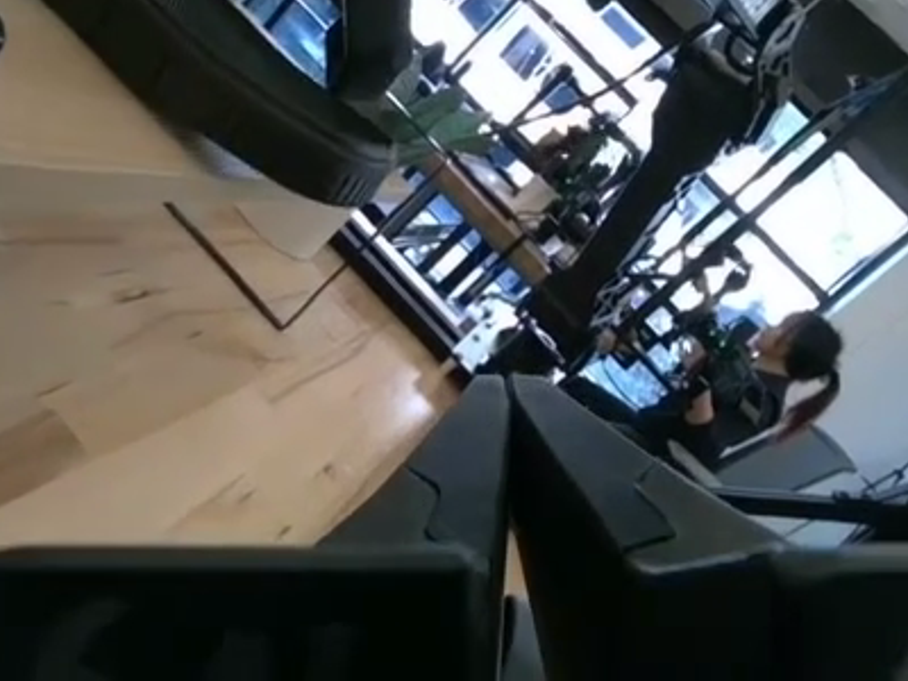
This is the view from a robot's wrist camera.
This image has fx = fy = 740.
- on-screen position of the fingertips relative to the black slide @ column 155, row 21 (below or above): below
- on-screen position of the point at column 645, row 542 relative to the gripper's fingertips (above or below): below
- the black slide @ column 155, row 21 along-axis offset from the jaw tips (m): 0.140
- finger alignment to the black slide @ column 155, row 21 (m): 0.100 left, 0.053 up
